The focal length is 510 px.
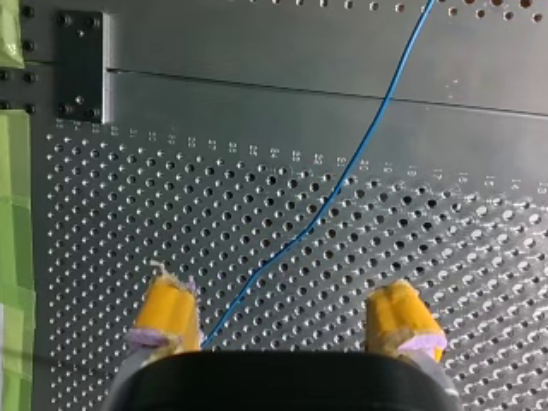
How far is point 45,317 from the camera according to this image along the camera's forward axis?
0.566 meters

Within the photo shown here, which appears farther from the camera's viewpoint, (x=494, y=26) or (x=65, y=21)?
(x=65, y=21)

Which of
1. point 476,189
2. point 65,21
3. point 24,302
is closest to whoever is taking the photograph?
point 476,189

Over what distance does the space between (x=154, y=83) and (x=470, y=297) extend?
33.7 cm

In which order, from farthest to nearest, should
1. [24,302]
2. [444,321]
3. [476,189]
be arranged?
1. [24,302]
2. [444,321]
3. [476,189]

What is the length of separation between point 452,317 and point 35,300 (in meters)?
0.433

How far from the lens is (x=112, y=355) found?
552 mm

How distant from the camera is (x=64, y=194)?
52.6 cm

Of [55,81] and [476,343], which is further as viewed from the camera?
[55,81]

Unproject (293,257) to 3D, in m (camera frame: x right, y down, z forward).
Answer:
(0.018, 0.048, 0.476)

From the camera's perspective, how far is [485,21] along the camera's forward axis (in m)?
0.393

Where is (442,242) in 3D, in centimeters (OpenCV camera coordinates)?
(14.3, 3.1, 43.5)

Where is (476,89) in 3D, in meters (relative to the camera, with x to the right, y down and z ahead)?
(0.158, -0.090, 0.404)

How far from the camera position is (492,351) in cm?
44.3

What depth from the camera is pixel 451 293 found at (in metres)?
0.442

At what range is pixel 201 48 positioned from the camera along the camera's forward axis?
45.7cm

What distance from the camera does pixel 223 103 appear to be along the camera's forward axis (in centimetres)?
46.2

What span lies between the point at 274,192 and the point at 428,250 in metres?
0.143

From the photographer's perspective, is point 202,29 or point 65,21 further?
point 65,21

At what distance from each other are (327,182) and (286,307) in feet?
0.417

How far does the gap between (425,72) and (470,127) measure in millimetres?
56

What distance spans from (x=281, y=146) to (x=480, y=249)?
7.44 inches

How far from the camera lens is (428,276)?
0.444 meters
